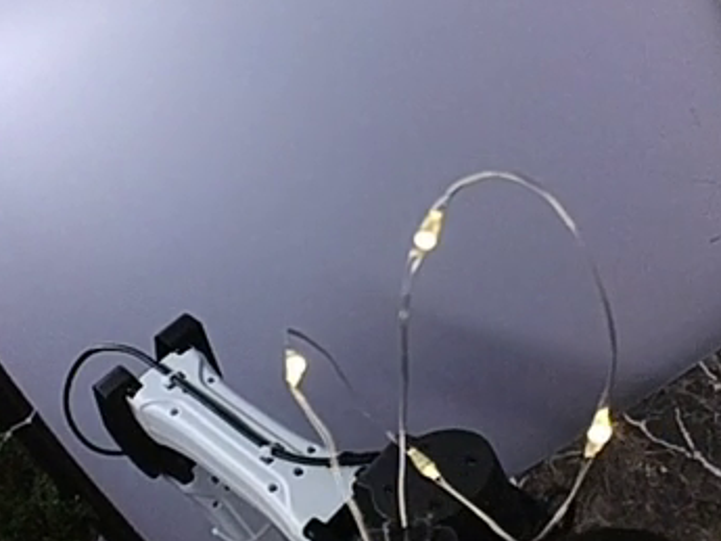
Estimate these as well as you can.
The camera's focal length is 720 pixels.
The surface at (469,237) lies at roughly 31.9 inches from the camera.
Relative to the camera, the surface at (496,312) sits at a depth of 33.1 inches.
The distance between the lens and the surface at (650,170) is 31.8 inches.
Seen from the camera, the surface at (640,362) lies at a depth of 34.9 inches.
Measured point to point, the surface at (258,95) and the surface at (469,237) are 11.2 inches apart.
